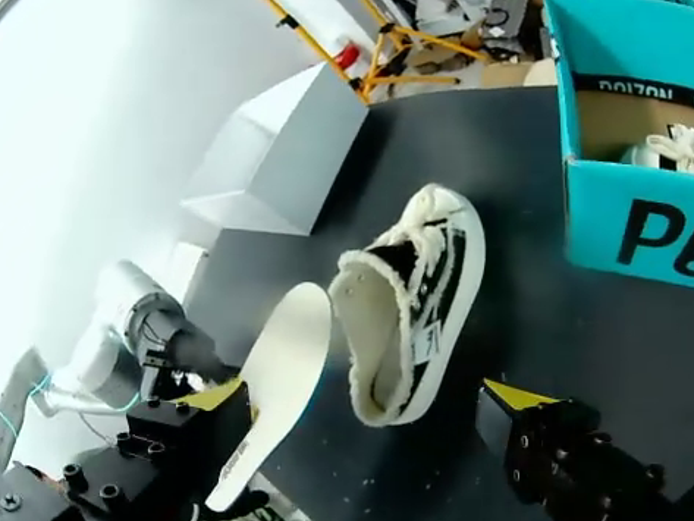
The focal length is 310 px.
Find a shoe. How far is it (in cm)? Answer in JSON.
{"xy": [418, 304], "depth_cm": 24.9}
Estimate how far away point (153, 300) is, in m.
0.316
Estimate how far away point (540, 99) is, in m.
0.338
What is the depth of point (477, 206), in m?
0.347
